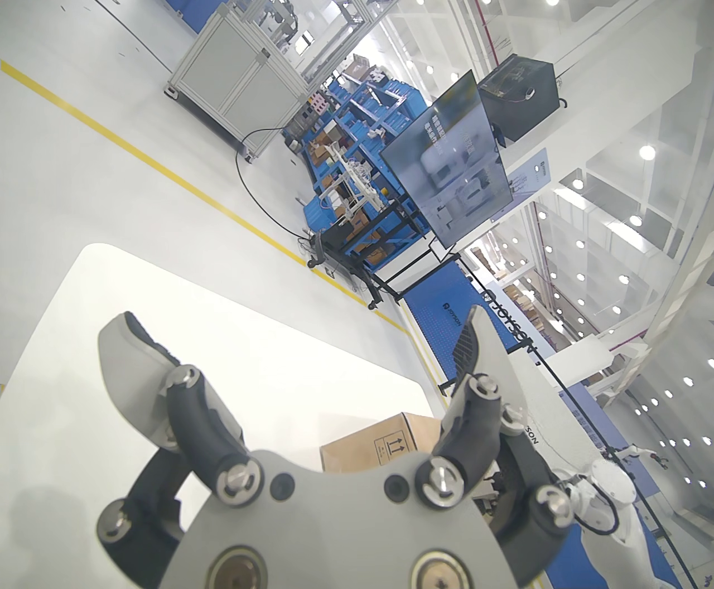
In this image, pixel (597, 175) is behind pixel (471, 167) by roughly 1.5 meters.
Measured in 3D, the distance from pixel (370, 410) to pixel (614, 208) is 5.6 meters.
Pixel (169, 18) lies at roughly 3.2 meters from the camera.
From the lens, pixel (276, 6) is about 2.6 meters away.
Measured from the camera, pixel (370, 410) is 0.6 meters away.
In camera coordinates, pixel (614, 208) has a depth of 3.9 meters.
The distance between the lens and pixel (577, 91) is 2.7 meters.
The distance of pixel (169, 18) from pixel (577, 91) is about 5.2 meters.
